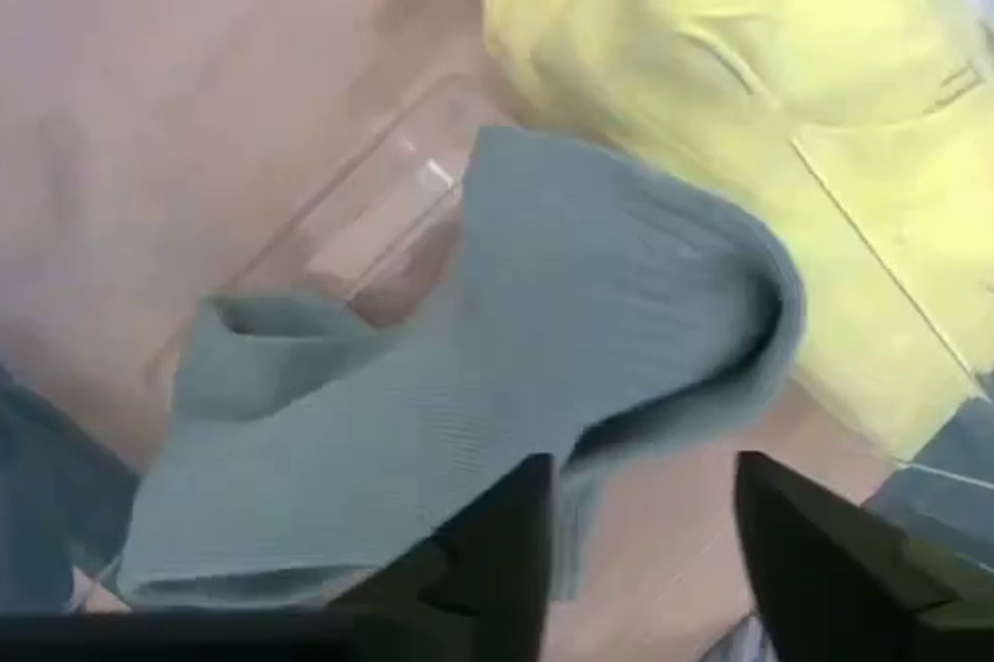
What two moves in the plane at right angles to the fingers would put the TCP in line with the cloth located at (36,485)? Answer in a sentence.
Jog 183mm left and 50mm down.
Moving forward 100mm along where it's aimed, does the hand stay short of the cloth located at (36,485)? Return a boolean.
False
